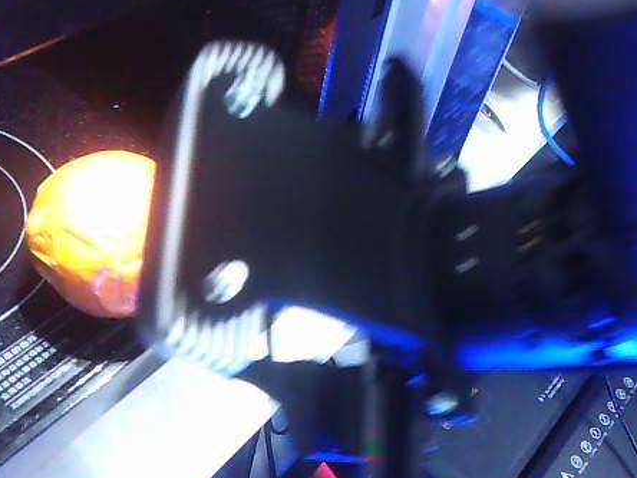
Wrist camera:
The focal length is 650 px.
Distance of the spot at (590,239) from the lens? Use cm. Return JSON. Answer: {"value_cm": 15.9}
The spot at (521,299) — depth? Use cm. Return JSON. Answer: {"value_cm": 16.6}
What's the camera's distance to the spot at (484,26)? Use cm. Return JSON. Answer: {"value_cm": 32.5}
